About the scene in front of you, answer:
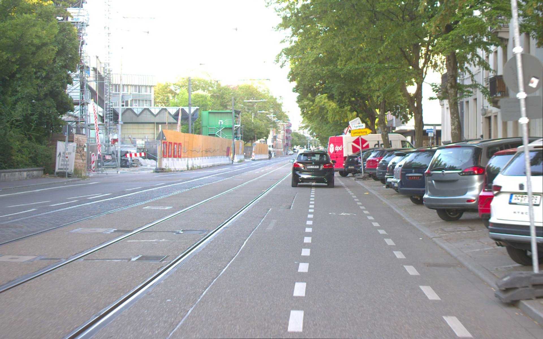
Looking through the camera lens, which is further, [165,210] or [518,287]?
[165,210]

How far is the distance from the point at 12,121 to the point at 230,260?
127 ft

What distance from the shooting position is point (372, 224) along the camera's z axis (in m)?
19.5

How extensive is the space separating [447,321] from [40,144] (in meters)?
46.7

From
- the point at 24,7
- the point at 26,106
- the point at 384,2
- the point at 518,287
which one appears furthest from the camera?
the point at 26,106

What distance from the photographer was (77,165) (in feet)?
183

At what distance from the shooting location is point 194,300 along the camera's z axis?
9.44 m

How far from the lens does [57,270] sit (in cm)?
1158

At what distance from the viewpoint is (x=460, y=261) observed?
43.9 ft

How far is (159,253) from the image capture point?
13.3m

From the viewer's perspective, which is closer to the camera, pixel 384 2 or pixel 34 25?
pixel 384 2

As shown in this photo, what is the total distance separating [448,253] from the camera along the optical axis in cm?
1427

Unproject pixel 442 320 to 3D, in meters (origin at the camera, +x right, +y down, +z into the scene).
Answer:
(1.54, 1.37, 8.65)

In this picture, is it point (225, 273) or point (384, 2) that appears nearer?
point (225, 273)

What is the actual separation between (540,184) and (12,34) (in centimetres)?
3383

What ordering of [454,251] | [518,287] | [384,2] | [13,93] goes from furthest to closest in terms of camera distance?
[13,93] > [384,2] > [454,251] > [518,287]

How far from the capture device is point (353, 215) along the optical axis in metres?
21.7

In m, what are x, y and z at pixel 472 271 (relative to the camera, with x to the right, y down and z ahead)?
(2.59, 1.34, 12.35)

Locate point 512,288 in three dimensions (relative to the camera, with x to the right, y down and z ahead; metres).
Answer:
(2.40, 1.20, 9.60)

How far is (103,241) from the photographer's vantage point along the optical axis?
49.4 ft

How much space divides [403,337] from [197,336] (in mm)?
1651

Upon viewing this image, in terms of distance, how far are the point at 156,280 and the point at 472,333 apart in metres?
4.20

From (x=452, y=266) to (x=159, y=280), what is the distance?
13.3 feet
